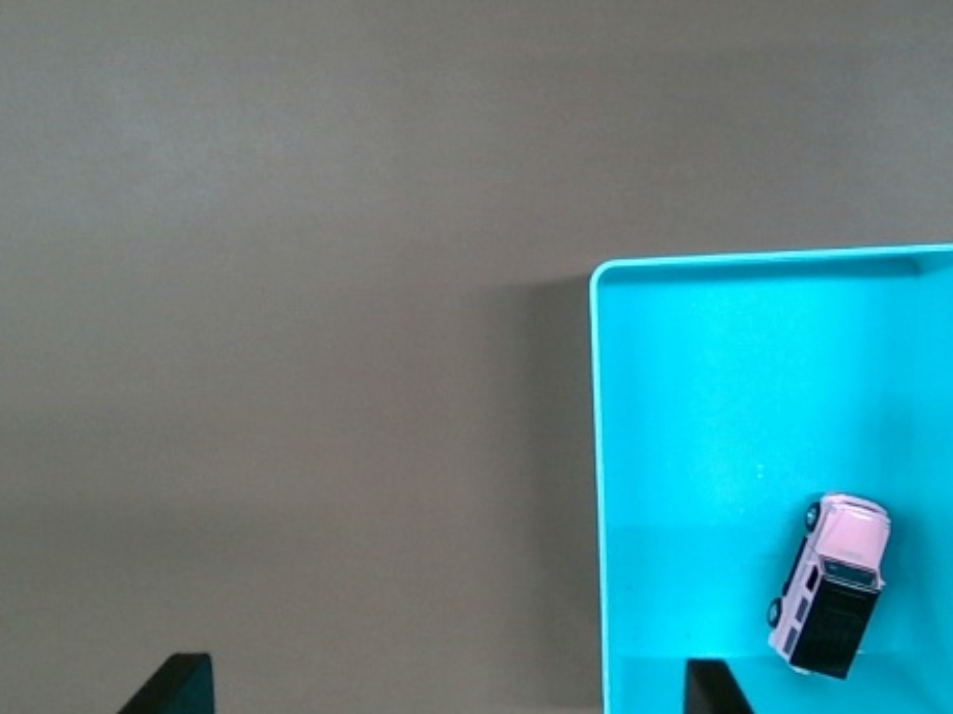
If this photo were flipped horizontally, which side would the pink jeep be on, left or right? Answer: Left
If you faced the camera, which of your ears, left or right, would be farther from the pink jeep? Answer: Right
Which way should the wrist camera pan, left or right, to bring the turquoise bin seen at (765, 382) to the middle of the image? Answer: Right
